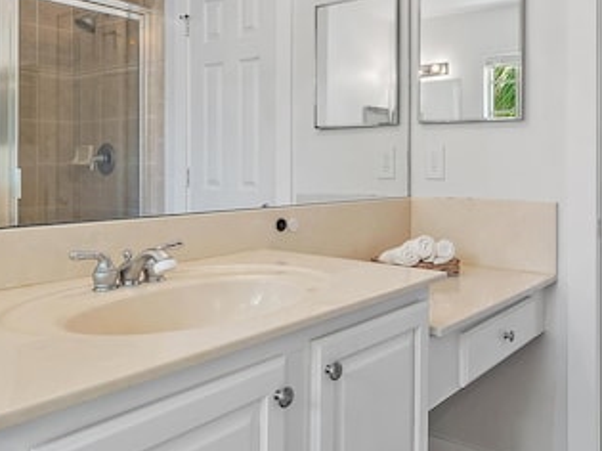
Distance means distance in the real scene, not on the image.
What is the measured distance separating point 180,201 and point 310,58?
67 cm

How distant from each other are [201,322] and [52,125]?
49 cm

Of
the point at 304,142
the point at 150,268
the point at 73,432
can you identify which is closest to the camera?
the point at 73,432

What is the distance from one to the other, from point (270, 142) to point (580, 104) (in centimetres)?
94

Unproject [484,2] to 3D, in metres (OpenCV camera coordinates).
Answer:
(0.61, -0.75, 1.83)

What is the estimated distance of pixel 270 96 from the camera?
1701 millimetres

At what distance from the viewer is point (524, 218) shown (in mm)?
1804

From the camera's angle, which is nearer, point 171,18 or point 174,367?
point 174,367

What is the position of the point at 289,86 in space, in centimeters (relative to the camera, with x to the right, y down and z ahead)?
(-3, -42, 177)

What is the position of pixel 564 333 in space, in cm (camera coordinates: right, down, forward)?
(83, 34, 176)

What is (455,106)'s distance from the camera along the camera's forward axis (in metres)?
1.95

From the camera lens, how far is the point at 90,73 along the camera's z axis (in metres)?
1.31

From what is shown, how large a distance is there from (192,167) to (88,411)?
85cm

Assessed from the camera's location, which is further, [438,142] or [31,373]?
[438,142]

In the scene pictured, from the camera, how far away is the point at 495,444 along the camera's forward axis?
1965mm

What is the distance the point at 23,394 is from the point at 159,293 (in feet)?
1.74

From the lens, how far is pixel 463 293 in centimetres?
158

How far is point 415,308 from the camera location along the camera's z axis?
3.95ft

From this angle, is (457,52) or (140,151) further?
(457,52)

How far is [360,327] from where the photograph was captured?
3.52ft

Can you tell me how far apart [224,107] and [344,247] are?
59cm

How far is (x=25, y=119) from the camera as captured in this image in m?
1.22

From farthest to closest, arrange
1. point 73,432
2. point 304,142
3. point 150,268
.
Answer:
point 304,142 → point 150,268 → point 73,432
